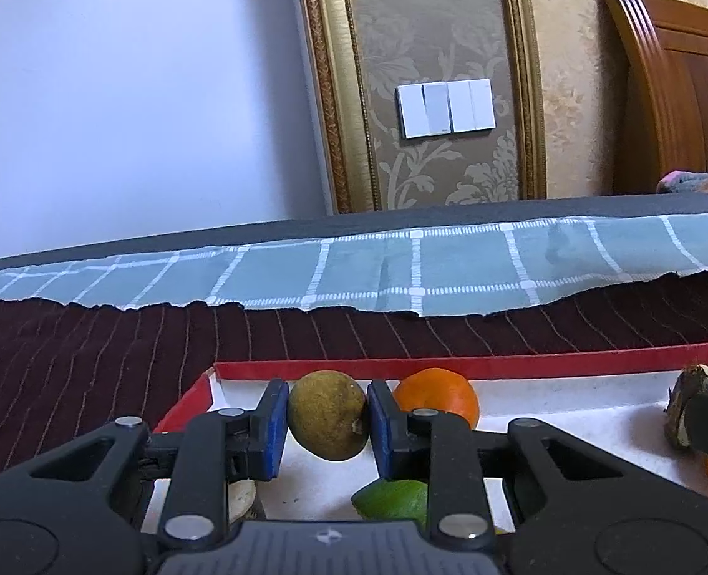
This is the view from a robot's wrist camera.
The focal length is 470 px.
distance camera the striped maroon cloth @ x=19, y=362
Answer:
The distance between the lens and the striped maroon cloth @ x=19, y=362 is 32.8 centimetres.
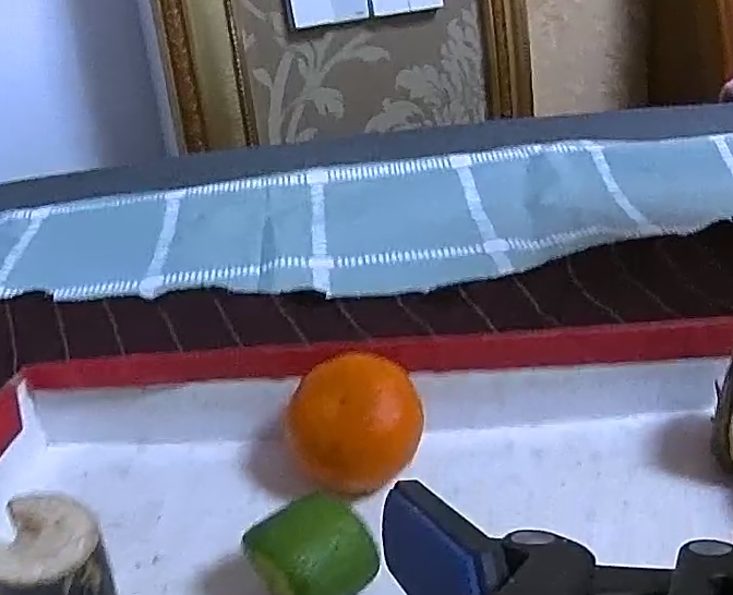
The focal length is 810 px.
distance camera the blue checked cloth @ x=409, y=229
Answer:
The distance between the lens and the blue checked cloth @ x=409, y=229 is 44.9 centimetres.
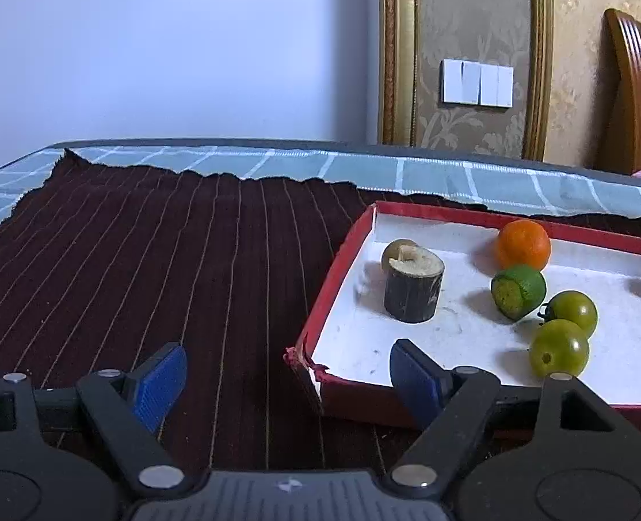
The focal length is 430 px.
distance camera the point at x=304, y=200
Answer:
The distance between the lens and the point at x=304, y=200 is 42.3 centimetres.
